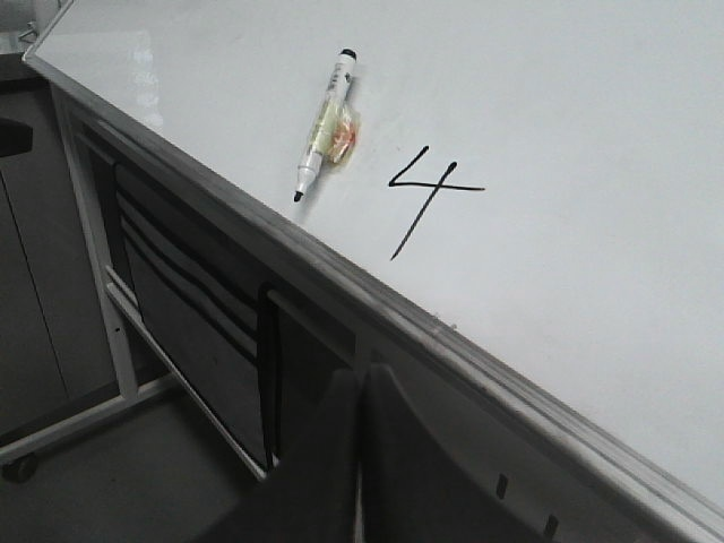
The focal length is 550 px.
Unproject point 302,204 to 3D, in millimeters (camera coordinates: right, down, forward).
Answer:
(-49, -42, 422)

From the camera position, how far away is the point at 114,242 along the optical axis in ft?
3.434

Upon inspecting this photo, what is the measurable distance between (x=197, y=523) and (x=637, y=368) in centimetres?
110.3

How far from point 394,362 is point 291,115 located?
23.3 cm

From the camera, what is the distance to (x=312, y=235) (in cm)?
40.3

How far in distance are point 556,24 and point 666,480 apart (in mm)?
280

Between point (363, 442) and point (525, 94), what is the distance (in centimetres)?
31.7

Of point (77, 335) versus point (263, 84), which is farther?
point (77, 335)

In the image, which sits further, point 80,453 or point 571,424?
point 80,453

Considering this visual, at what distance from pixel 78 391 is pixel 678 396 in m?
1.298

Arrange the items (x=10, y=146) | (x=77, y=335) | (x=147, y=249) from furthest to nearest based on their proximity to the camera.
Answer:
(x=77, y=335) → (x=147, y=249) → (x=10, y=146)

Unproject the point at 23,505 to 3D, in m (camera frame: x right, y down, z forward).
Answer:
(-0.712, 0.509, 1.156)

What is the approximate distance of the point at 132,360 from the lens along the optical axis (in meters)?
1.300

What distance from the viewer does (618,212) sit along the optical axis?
0.989 ft

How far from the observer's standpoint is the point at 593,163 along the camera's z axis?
0.318 m

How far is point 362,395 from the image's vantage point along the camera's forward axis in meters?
0.098

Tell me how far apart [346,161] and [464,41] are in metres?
0.121

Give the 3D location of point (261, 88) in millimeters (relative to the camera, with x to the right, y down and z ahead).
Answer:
(-97, -159, 516)

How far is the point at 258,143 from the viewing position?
483mm

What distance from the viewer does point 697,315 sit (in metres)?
0.267

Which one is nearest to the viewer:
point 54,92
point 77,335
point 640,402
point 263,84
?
point 640,402

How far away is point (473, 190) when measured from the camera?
1.150 feet

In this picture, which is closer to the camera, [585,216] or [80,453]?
[585,216]
